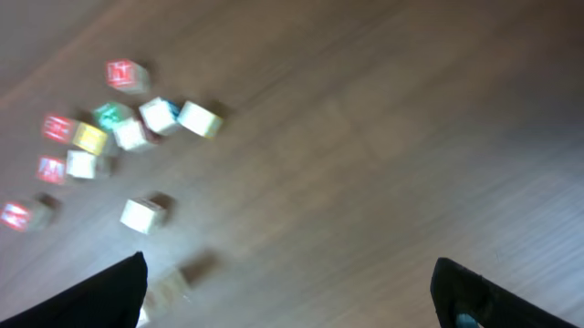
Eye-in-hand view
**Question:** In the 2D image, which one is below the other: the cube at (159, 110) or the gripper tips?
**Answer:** the gripper tips

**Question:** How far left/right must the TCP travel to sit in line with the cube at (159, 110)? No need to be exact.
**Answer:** left by 16 cm

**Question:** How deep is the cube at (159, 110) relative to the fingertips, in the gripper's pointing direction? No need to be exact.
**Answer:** approx. 28 cm

